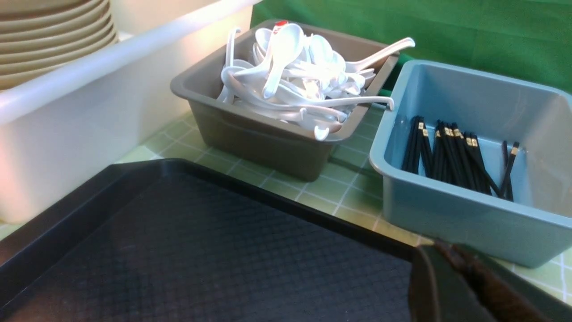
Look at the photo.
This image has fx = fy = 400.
Operator: What's the range from the camera to the spot at (313, 158)?
Robot: 47.8 cm
Operator: What's the range from the camera to the spot at (468, 259)?
Robot: 9.6 cm
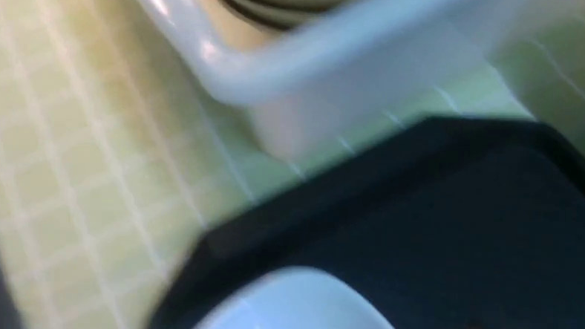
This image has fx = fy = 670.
Operator: What's the range from the camera to the spot at (174, 318)?
Robot: 43.4 cm
Operator: What's the range from the camera to the spot at (185, 90)?
Robot: 54.3 cm
